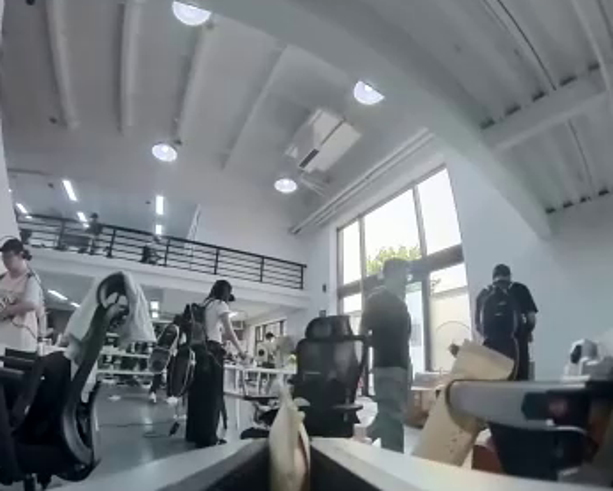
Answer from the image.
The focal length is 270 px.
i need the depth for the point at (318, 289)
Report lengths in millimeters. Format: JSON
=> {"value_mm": 6428}
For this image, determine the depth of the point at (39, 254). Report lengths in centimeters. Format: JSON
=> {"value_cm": 407.6}
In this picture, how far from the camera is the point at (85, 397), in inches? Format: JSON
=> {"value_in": 29.7}
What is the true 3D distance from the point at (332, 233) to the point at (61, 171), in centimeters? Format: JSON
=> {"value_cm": 666.2}
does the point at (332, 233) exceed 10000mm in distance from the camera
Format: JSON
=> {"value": false}
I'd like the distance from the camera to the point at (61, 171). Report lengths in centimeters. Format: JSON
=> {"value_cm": 484.3}
